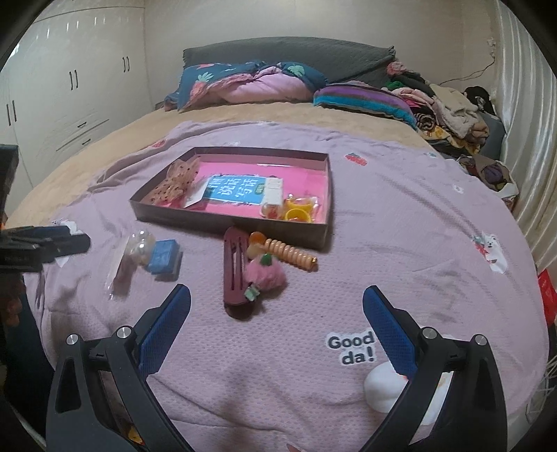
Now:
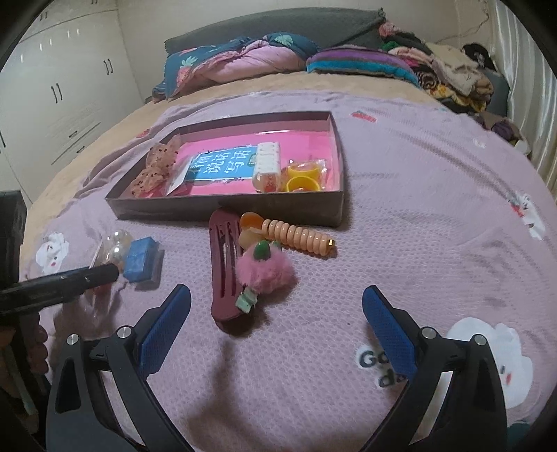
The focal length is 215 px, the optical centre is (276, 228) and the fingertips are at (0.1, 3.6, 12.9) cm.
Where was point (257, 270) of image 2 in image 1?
[262, 272]
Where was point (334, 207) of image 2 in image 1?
[319, 235]
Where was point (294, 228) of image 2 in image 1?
[289, 247]
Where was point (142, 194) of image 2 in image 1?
[160, 202]
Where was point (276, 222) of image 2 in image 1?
[276, 241]
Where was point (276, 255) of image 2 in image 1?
[275, 264]
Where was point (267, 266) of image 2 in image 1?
[269, 270]
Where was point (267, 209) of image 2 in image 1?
[268, 231]
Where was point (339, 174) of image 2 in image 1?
[326, 210]
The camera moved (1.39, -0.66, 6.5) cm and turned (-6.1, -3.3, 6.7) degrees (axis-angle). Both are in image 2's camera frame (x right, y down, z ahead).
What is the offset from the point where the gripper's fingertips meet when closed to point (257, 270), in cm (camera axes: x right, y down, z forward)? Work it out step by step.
Match in image 1: (262, 272)
Lens distortion: small
Corrected for the turn = (262, 272) rotated by (6.1, 3.3, -6.7) degrees = (278, 249)
Disparity in x = 278 - 257 = 21 px
Pixels from centre = 278 - 276 = 2 px
Depth = (focal length × move right - pixels from centre × move ahead) / disparity = (215 × 1.39 - 2 × 6.5) / 21 = (298.85 - 13) / 21 = 285.85 / 21 = 13.6 cm
Right of the camera = (x - centre x) × depth / focal length = (257 - 276) × 13.6 / 215 = -1.2 cm
Down from the camera = (y - centre y) × depth / focal length = (270 - 228) × 13.6 / 215 = 2.7 cm
From the fingertips = (right, down, depth) - fingertips = (-1.2, 2.7, 13.6) - (0.1, 3.6, 12.9) = (-1.3, -0.9, 0.7) cm
Between the fingers? maybe
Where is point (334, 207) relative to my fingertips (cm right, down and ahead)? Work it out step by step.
Match in image 1: (319, 235)
Lens distortion: small
Corrected for the turn = (319, 235) rotated by (6.1, 3.3, -6.7) degrees = (331, 206)
Disparity in x = 331 - 334 = -3 px, too small to triangulate
Estimated depth ≈ 17.6 cm
Right of the camera ≈ 4.9 cm
Down from the camera ≈ -1.7 cm
From the fingertips = (right, down, depth) - fingertips = (4.9, -1.7, 17.6) - (0.1, 3.6, 12.9) = (4.8, -5.3, 4.7) cm
Between the fingers? no
